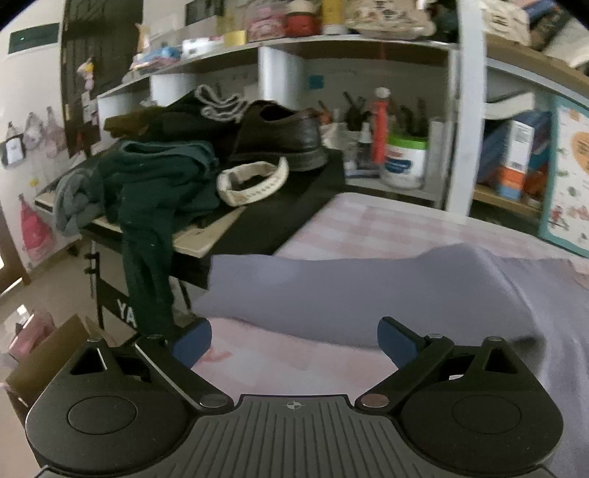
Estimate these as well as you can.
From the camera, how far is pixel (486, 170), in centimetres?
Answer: Around 41.1 centimetres.
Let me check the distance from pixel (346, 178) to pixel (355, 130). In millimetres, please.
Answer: Roughly 156 millimetres.
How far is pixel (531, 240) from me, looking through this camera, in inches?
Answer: I'd say 12.9 inches.
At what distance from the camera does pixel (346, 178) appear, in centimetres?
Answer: 49.8 centimetres, roughly.
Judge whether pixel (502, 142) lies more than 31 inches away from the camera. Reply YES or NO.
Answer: NO
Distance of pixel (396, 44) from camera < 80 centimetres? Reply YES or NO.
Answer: YES
